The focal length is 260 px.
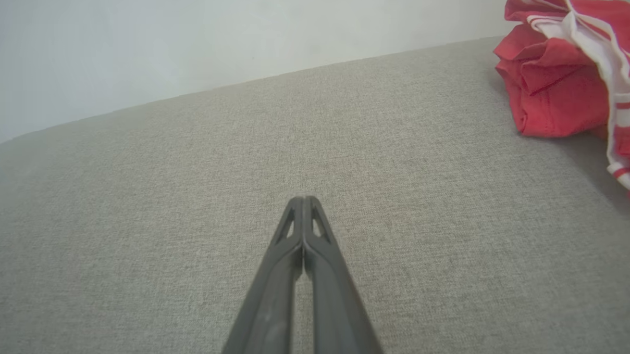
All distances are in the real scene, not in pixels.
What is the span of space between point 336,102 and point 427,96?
86 mm

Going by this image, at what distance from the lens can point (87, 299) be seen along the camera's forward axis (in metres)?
0.147

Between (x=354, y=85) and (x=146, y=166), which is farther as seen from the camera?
(x=354, y=85)

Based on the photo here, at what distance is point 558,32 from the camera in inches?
7.29

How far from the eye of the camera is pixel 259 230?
16.2 cm

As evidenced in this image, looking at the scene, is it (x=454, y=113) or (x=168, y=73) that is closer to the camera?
(x=454, y=113)

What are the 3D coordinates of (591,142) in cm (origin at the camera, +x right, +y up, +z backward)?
(19.2, 2.5, -17.2)

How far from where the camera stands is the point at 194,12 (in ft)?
1.638

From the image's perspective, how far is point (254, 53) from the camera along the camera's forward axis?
1.781ft

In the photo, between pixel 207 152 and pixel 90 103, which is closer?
pixel 207 152

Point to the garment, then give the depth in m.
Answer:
[563, 89], 0.187 m

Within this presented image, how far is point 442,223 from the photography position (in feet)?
0.478

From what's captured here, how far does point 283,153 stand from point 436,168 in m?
0.117

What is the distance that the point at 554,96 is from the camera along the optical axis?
7.48 inches

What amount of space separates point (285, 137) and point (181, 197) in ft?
0.329

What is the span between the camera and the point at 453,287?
12.1cm

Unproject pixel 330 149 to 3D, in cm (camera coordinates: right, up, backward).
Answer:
(1.2, 2.3, -21.0)

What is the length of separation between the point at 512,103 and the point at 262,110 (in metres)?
0.235
